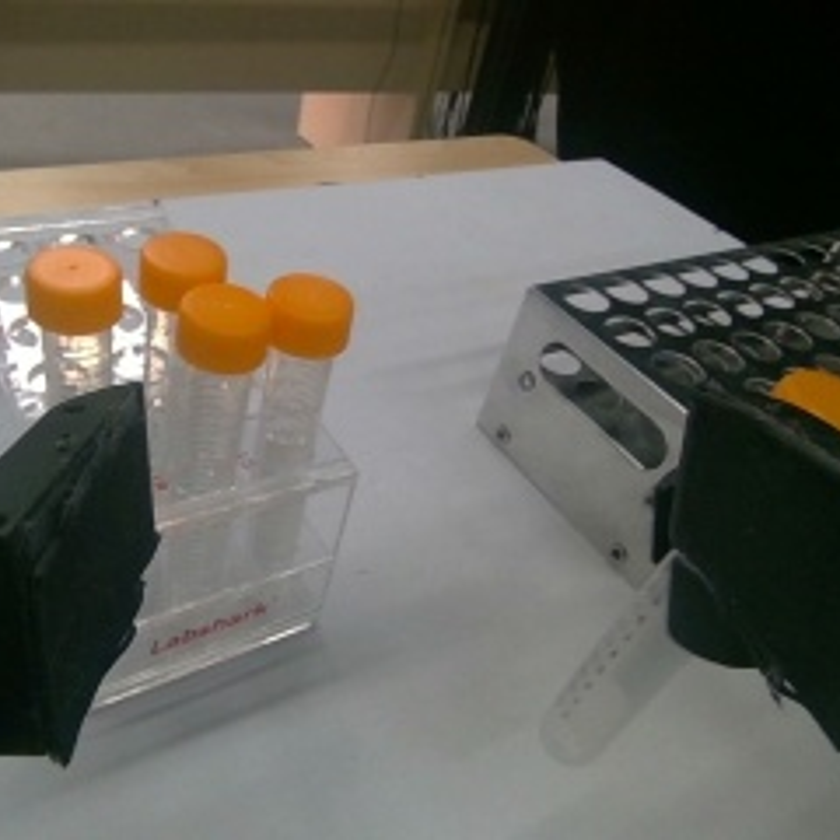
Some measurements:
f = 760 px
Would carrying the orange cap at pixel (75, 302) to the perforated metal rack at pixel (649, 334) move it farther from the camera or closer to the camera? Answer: farther
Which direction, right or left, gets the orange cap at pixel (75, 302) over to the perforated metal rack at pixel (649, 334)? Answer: right
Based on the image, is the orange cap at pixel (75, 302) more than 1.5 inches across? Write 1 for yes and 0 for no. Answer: 0
